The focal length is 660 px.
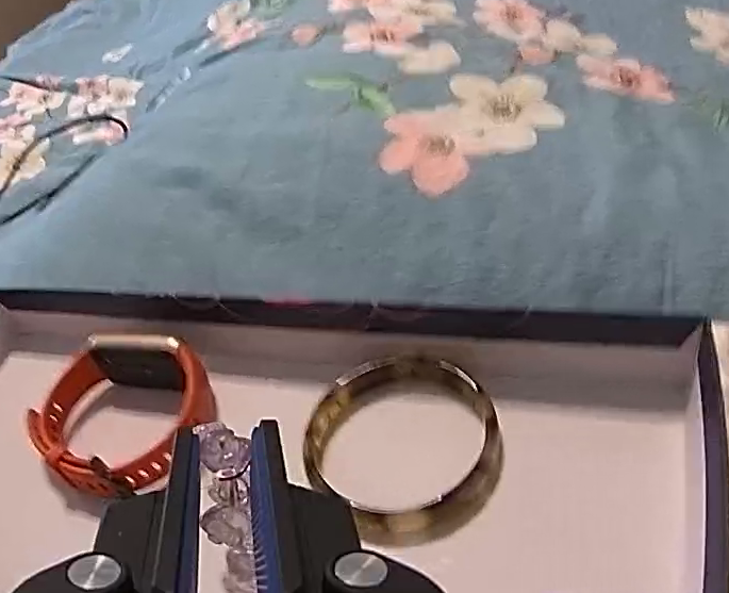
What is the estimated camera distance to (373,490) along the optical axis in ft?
0.642

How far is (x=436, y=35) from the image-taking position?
1.823ft

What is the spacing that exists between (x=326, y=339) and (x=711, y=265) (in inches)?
9.38

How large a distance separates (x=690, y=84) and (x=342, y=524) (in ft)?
1.735

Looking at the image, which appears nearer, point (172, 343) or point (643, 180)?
point (172, 343)

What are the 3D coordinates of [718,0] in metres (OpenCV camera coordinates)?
(0.434, -0.330, 0.628)

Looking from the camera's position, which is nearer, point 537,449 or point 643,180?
point 537,449

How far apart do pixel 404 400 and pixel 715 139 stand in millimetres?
338

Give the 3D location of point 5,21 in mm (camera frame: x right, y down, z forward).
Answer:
(-1387, -1122, 2165)

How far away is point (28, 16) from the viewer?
7.426ft

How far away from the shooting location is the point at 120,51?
3.117ft

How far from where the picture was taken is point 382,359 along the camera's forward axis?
0.220m

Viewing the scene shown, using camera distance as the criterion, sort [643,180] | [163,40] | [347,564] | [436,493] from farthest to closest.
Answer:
[163,40], [643,180], [436,493], [347,564]

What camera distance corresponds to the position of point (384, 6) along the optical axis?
0.611 metres

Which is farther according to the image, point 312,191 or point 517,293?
point 312,191

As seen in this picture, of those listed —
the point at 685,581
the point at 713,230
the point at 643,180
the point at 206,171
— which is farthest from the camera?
the point at 206,171

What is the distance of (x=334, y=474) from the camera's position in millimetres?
202

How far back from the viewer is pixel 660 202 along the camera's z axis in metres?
0.365

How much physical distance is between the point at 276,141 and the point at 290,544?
1.350 feet

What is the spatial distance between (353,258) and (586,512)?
251 mm

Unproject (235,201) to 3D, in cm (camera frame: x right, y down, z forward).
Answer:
(-8.8, -6.6, 44.4)

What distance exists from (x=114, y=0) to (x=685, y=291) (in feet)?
3.700

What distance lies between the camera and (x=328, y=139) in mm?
449
